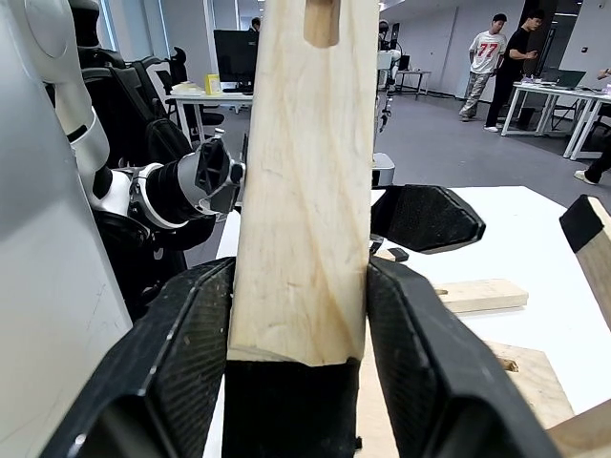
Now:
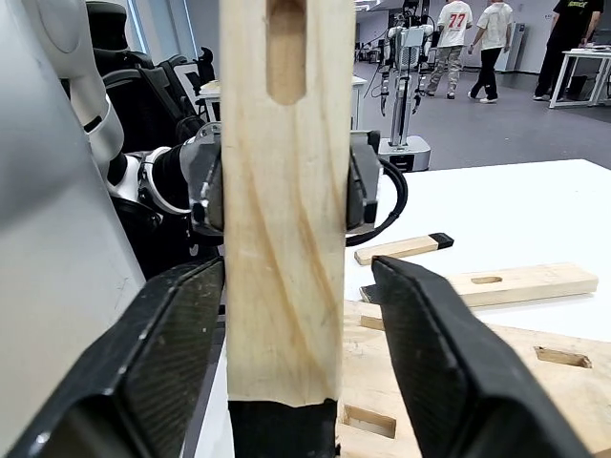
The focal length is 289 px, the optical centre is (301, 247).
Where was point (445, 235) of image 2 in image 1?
[401, 250]
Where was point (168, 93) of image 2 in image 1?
[139, 95]
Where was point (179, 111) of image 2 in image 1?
[151, 113]
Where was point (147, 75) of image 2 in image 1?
[118, 75]
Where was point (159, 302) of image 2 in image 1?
on the gripper
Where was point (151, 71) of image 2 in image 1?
[122, 70]
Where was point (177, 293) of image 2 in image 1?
on the gripper
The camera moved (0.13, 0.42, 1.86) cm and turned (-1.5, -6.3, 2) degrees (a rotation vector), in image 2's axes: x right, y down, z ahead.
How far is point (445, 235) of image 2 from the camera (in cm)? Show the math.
Match in image 1: (401, 250)
Lens distortion: small
With the camera's turn undone = (401, 250) rotated by (1.5, 6.3, -2) degrees = (438, 238)
Disparity in x = 438 - 445 = -7 px, too small to triangulate
Depth by eye ≈ 41.0 cm
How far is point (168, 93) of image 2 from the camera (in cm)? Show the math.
Match in image 1: (139, 95)
Lens distortion: small
With the camera's turn undone = (139, 95) rotated by (1.5, 6.3, -2) degrees = (172, 99)
Disparity in y = 99 - 93 = 6 px, too small to triangulate
Depth by eye ≈ 73.0 cm
